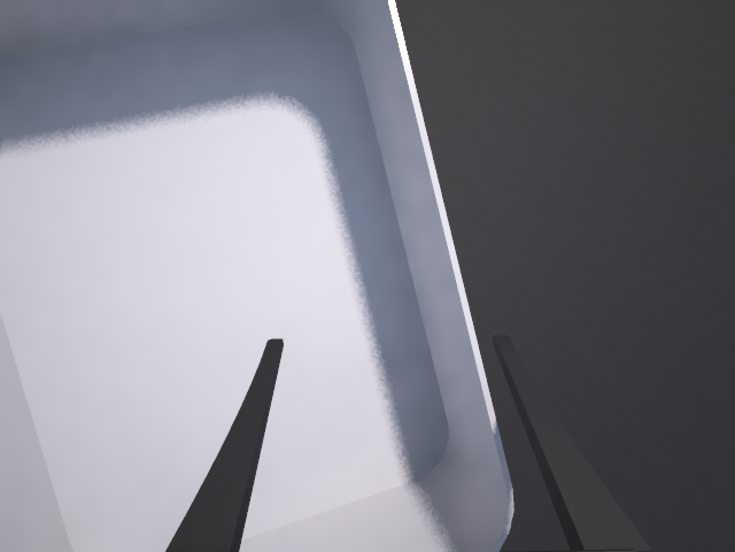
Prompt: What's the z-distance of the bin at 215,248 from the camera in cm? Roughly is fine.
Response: 20

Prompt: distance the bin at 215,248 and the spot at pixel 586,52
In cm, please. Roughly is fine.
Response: 25

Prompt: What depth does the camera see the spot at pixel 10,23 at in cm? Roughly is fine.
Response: 17

